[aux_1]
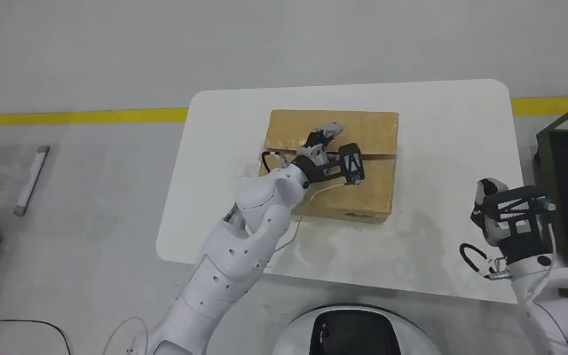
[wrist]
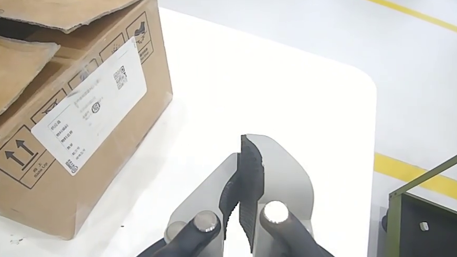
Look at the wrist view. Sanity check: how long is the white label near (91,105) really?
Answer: approximately 12.6 cm
